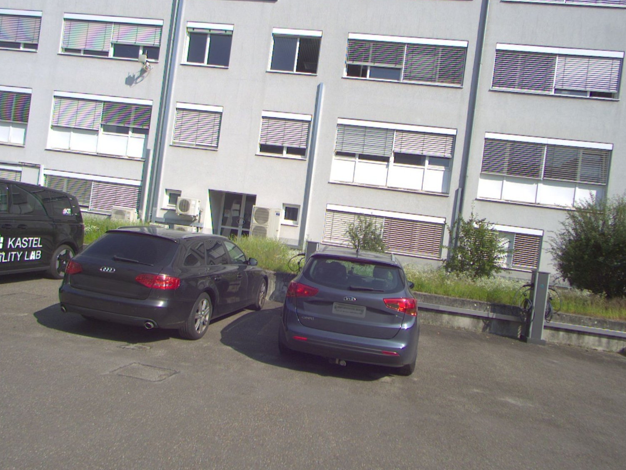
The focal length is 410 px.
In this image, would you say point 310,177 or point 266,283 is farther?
point 310,177

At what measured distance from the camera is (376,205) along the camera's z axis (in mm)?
14975

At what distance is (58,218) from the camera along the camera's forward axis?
27.9 feet

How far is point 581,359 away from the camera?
25.3 ft

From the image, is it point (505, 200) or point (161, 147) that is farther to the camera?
point (161, 147)

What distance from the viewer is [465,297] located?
9650 mm

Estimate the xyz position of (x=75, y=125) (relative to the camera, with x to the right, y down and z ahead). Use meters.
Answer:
(-9.54, -4.20, 16.38)

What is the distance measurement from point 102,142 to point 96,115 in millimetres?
1032

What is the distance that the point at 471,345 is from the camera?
25.3ft

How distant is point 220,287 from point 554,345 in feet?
23.4

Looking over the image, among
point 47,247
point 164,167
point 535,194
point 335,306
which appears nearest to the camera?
point 335,306

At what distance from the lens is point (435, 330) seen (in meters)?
8.63

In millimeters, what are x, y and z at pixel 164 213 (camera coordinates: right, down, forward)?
(-5755, -797, 15833)

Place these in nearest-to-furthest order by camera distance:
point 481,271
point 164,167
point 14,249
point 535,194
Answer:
1. point 14,249
2. point 481,271
3. point 535,194
4. point 164,167

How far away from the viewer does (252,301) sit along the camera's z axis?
7.88 m

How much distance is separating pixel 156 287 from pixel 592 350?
8.92 metres

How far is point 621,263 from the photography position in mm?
9629

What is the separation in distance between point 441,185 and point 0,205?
12824 mm

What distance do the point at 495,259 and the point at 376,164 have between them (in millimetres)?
5333

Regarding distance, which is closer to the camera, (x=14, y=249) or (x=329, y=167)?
(x=14, y=249)

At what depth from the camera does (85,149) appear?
53.9 ft

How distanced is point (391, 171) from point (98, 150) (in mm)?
11553

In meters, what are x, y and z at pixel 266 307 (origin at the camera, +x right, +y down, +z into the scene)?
(-0.99, 1.48, 8.62)
